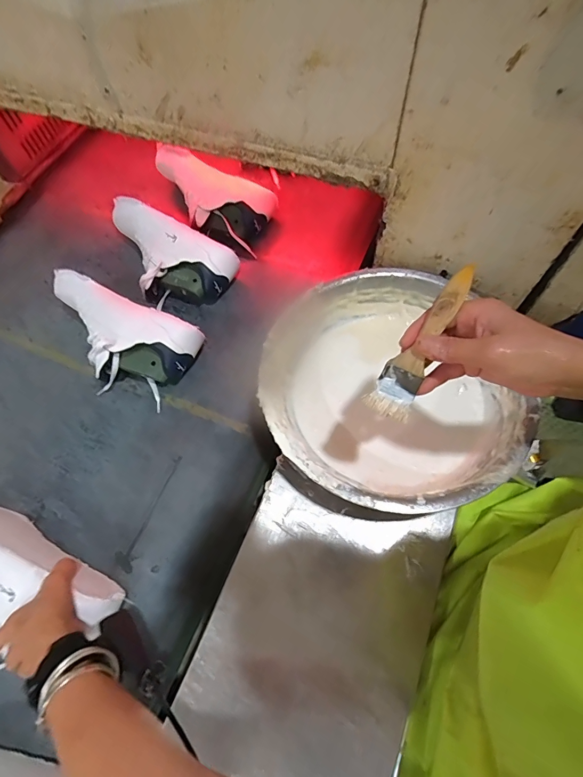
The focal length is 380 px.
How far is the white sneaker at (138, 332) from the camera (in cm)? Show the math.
Opposite edges: (52, 282), (200, 350)
Physical size parallel to the image plane ≈ 26.3 cm
Apparent size = √((200 - 52)² + (350 - 282)²) = 163 px
Distance = focal length · physical size / apparent size = 380 · 26.3 / 163 = 61.3 cm
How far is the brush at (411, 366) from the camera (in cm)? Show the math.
Opposite edges: (468, 265), (391, 417)
Physical size parallel to the image plane ≈ 14.6 cm
Apparent size = √((468 - 391)² + (417 - 265)²) = 170 px
Distance = focal length · physical size / apparent size = 380 · 14.6 / 170 = 32.6 cm
